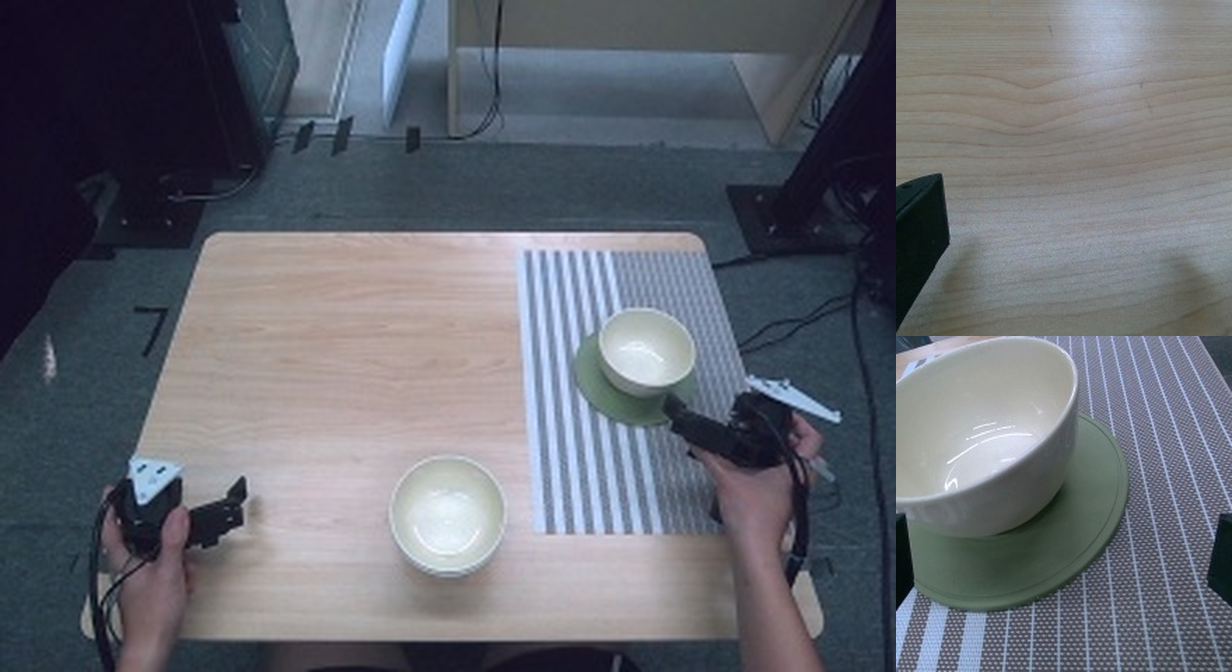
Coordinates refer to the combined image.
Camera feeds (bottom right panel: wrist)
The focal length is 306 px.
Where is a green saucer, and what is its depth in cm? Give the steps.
Position in the image: (1067, 539)
Opposite edges: (923, 592), (1127, 466)
Apparent size = sqrt((1127 - 923)^2 + (592 - 466)^2) = 240 px
Actual size ≈ 13.7 cm
Depth = focal length * actual size / apparent size = 306 * 13.7 / 240 = 17.5 cm
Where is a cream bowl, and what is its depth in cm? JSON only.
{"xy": [966, 434], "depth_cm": 20.9}
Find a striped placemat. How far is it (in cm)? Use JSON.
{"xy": [1158, 441], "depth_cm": 19.1}
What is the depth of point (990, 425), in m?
0.209
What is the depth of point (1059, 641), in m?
0.138
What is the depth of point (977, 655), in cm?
14.5
